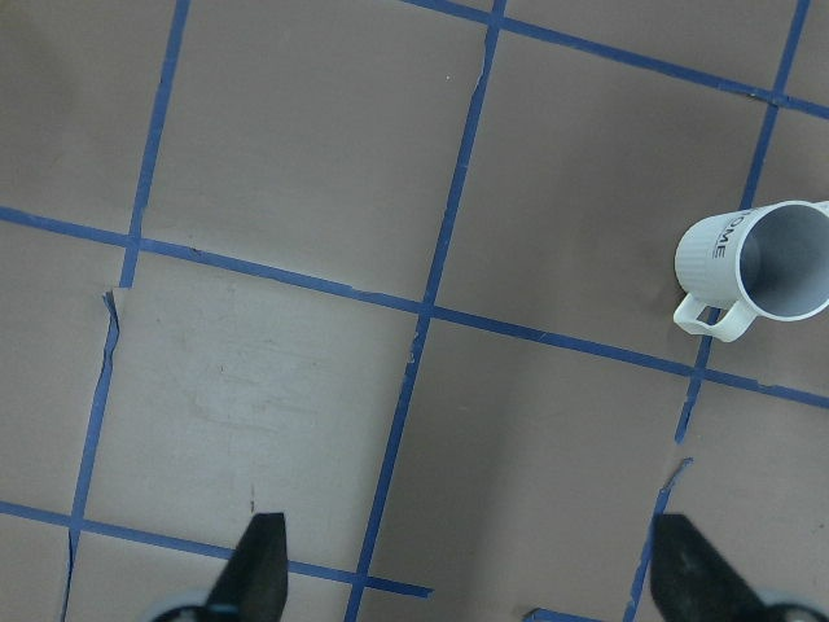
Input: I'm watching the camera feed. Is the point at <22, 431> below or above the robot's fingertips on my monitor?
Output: above
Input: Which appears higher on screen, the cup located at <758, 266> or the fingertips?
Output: the cup located at <758, 266>
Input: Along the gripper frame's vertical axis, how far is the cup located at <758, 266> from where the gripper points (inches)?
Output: up: 2.4 inches
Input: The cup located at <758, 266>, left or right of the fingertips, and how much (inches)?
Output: right: 10.8 inches
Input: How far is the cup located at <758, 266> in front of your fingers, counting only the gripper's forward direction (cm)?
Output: 34.9 centimeters
